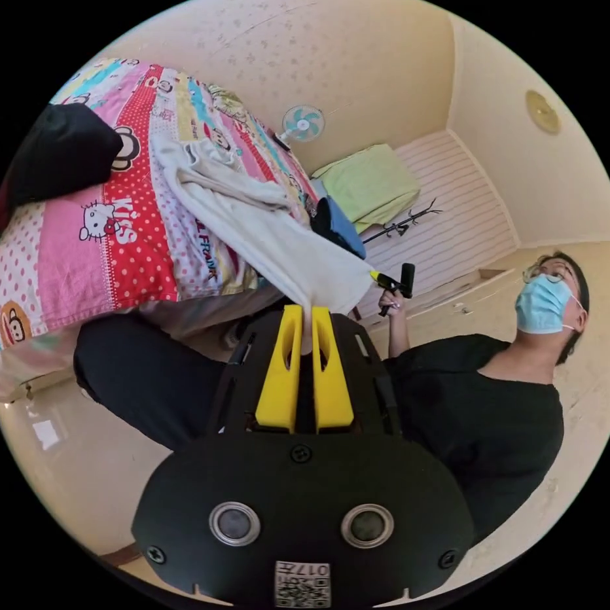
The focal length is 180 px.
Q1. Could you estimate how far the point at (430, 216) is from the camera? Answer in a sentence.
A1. From where the picture was taken, the point at (430, 216) is about 2191 millimeters away.

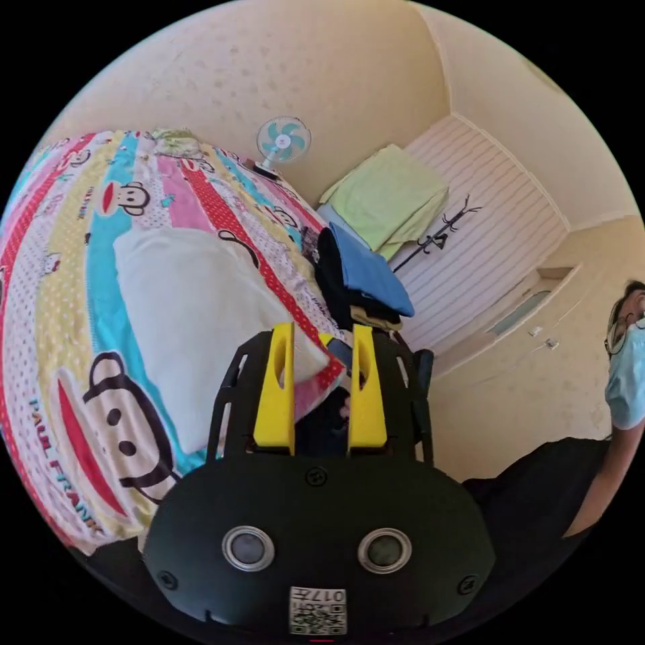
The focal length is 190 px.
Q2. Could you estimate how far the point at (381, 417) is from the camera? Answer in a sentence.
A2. From where the picture was taken, the point at (381, 417) is about 69 millimeters away.

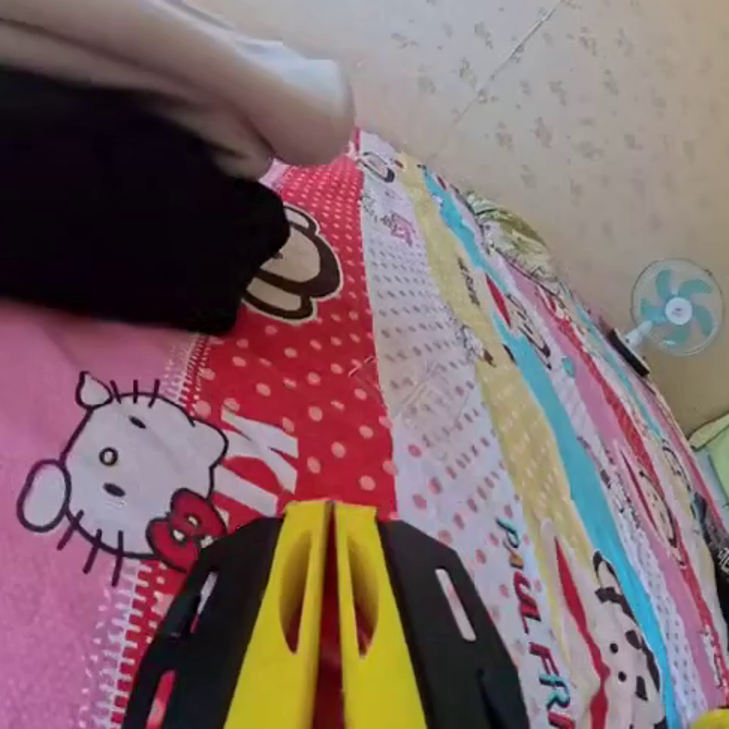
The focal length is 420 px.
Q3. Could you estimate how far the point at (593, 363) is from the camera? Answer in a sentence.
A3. From where the picture was taken, the point at (593, 363) is about 965 millimeters away.

